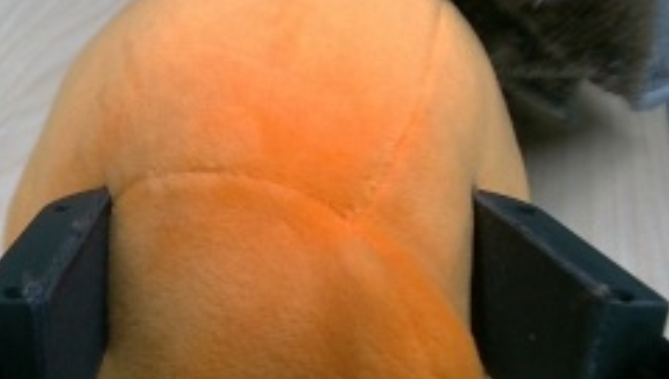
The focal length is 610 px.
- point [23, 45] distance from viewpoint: 26.6 cm
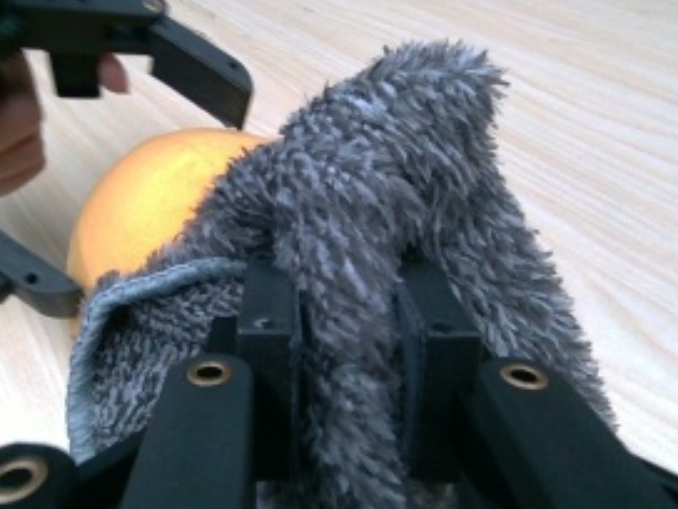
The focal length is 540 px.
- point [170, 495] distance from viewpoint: 4.9 cm
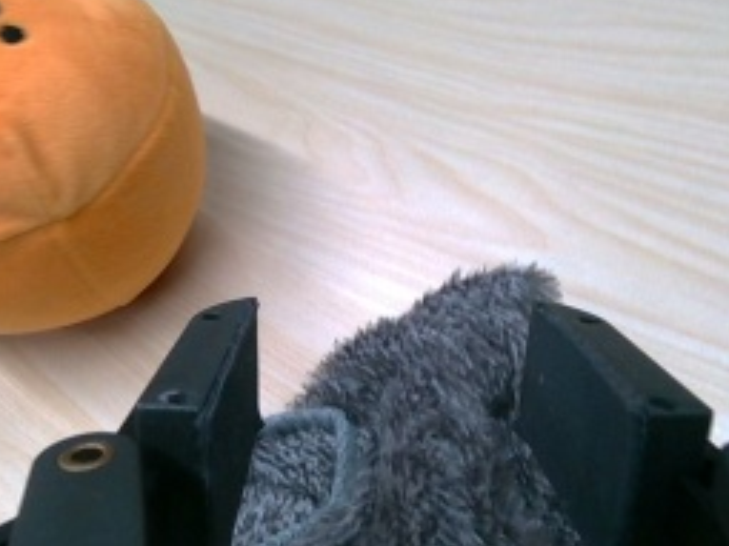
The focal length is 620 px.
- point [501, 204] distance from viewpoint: 20.9 cm
